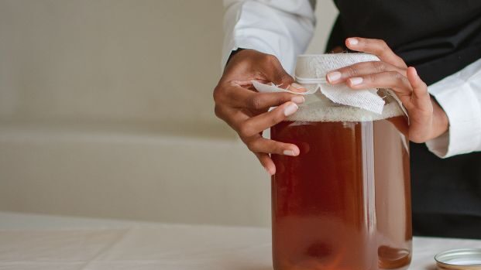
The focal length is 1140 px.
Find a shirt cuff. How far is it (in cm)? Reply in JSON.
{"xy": [457, 117], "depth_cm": 155.5}
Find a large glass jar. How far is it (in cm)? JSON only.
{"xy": [341, 197], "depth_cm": 126.9}
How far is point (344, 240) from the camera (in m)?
1.27
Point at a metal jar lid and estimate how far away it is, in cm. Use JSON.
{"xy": [477, 264], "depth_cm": 139.0}
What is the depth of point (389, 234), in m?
1.32
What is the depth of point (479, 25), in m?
1.75
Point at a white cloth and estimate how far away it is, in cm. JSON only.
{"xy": [334, 93], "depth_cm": 124.7}
